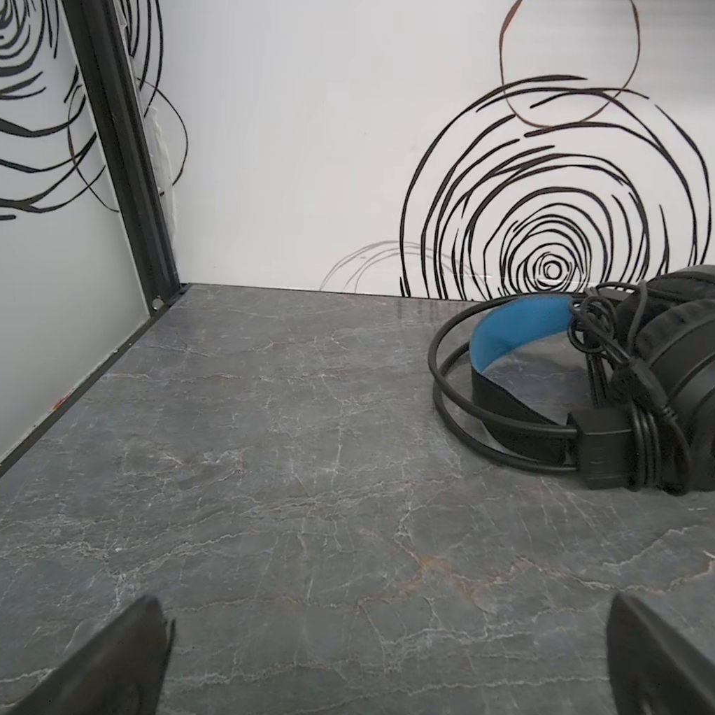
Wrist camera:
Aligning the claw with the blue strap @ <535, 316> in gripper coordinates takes 12.4 centimeters right and 6.1 centimeters down.
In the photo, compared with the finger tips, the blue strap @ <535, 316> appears higher.
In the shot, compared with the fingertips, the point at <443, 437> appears higher.
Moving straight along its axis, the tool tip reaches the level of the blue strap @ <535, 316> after 28.8 centimeters.
